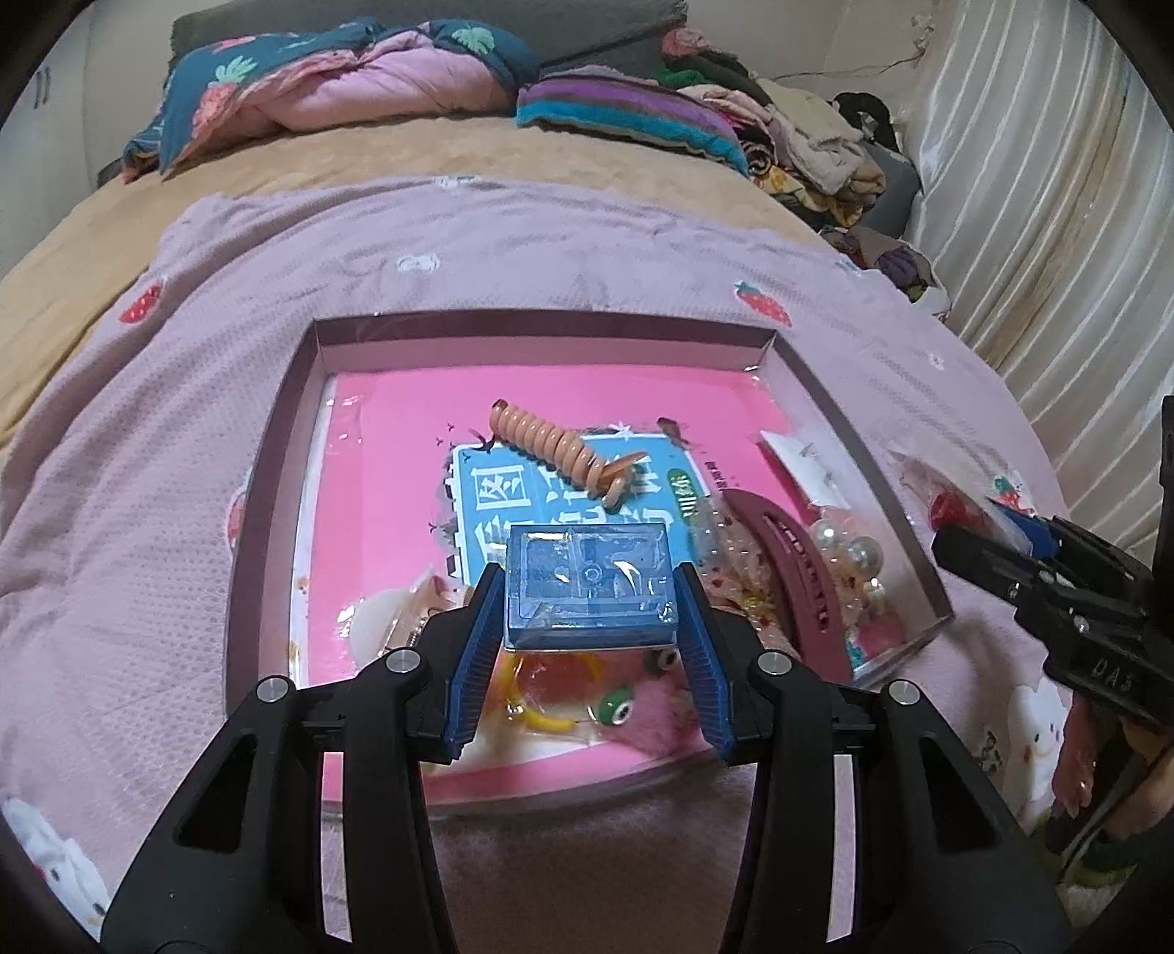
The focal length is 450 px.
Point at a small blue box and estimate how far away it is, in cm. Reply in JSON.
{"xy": [580, 588], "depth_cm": 10.5}
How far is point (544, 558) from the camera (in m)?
0.108
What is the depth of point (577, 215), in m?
0.431
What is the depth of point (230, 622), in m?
0.107
